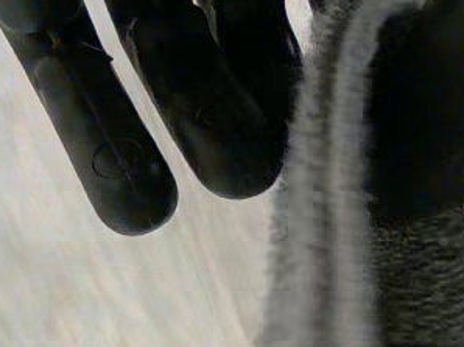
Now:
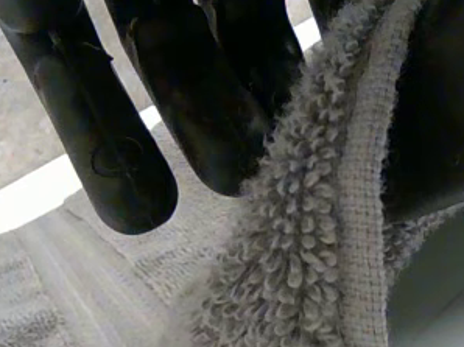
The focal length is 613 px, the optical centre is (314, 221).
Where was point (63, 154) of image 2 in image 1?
out of view
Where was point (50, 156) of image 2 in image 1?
out of view
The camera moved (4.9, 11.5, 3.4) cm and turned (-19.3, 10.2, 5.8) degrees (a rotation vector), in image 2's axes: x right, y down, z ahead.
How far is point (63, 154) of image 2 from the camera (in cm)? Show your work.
Match in image 1: out of view, so can't triangulate
Depth by eye ≈ 62.4 cm
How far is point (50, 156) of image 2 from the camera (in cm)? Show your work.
Match in image 1: out of view, so can't triangulate
Depth by eye ≈ 61.8 cm
